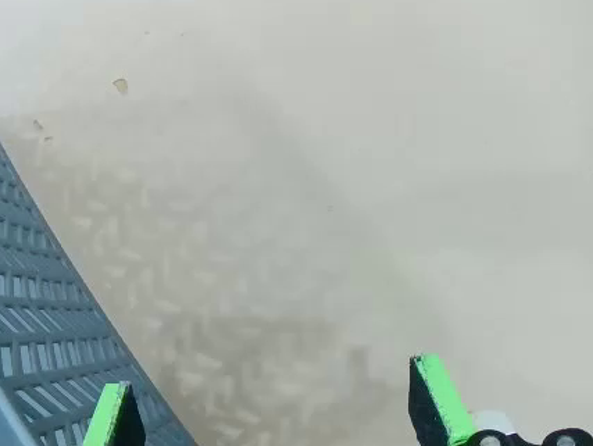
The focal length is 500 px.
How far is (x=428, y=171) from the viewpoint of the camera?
0.254 meters

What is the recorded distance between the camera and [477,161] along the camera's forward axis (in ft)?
0.828

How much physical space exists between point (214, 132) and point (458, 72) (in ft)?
0.455

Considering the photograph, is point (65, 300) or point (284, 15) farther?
point (284, 15)

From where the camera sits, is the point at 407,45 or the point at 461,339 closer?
the point at 461,339

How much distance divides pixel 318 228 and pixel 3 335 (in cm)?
15.7

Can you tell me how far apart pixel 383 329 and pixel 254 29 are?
18.0 cm

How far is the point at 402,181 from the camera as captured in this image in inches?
10.00

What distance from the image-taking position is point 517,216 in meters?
0.246

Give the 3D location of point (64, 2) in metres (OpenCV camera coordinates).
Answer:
(-0.155, -0.150, 0.291)

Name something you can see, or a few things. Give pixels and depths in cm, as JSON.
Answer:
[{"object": "table", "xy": [395, 100], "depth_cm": 26.1}]

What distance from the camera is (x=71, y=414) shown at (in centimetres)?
15.6

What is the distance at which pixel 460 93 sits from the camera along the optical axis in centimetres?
25.9

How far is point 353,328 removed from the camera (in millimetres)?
245

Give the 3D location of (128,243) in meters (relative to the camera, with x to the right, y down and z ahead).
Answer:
(-0.090, 0.011, 0.261)

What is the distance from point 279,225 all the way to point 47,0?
0.227m

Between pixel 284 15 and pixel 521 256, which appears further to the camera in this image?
pixel 284 15

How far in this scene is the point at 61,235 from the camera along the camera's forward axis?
0.264m
